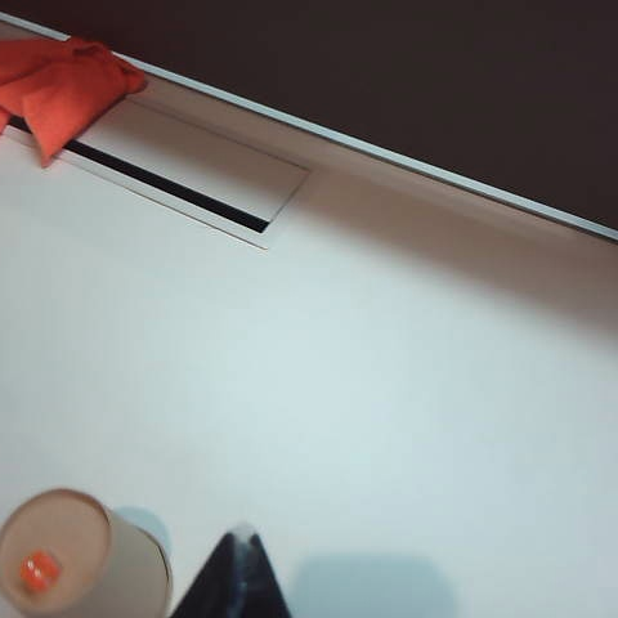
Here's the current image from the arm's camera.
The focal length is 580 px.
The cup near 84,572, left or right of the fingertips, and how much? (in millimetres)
Left 86 mm.
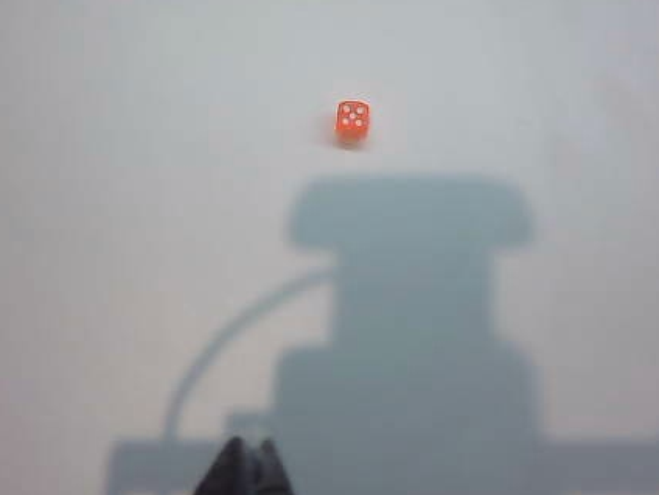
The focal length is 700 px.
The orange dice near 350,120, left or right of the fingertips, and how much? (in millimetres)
Right 18 mm.
